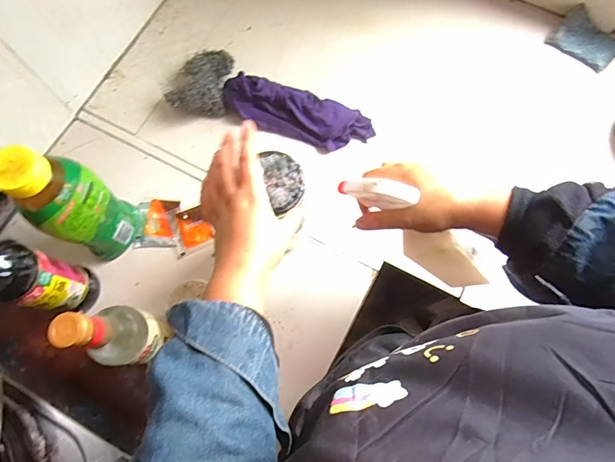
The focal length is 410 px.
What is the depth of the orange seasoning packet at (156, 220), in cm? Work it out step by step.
Opposite edges: (156, 199), (156, 248)
Real span ≈ 7.7 cm
Span in the image = 248 - 199 = 49 px
Distance from the camera = focal length * real span / span in the image = 410 * 7.7 / 49 = 64.4 cm
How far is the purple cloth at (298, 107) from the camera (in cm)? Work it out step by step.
Opposite edges: (224, 83), (373, 136)
Real span ≈ 26.2 cm
Span in the image = sqrt((373 - 224)^2 + (136 - 83)^2) = 158 px
Distance from the camera = focal length * real span / span in the image = 410 * 26.2 / 158 = 68.0 cm
